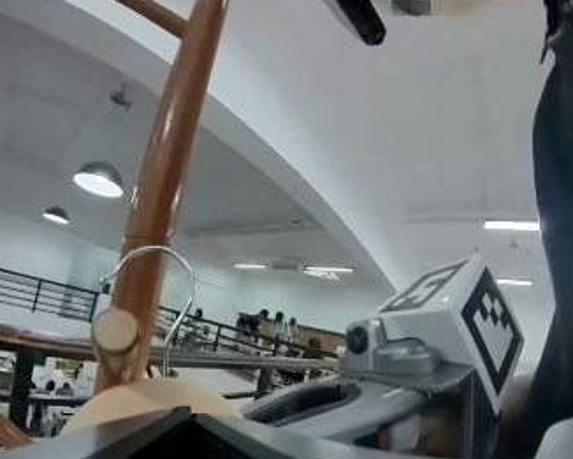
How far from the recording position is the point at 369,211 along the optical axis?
11.042ft

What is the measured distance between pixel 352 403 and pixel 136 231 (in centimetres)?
16.0

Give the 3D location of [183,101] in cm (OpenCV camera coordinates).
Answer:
(-6.6, -9.4, 17.5)

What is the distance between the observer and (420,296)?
0.183 meters

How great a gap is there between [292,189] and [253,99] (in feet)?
2.380

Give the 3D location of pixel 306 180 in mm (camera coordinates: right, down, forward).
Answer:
(145, -343, 1953)

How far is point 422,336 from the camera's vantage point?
0.153 meters

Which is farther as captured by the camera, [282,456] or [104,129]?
[104,129]

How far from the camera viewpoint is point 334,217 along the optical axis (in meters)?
2.432

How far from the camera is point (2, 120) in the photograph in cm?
271.0

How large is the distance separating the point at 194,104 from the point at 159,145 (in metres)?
0.042

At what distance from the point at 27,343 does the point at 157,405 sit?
858mm

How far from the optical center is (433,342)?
0.147 meters

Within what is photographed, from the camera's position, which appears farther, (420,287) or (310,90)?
(310,90)

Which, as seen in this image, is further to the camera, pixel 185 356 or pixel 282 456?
pixel 185 356

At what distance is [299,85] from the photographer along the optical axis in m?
2.076

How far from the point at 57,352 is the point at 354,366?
911 mm

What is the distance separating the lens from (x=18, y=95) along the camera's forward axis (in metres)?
2.432

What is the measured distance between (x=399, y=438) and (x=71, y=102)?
14.537ft

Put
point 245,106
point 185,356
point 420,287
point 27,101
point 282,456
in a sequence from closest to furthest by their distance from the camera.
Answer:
point 282,456 → point 420,287 → point 185,356 → point 245,106 → point 27,101

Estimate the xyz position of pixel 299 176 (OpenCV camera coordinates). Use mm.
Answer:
(95, -359, 1901)

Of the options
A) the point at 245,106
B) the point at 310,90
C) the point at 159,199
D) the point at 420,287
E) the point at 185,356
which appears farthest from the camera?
the point at 310,90

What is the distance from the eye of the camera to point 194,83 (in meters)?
0.181
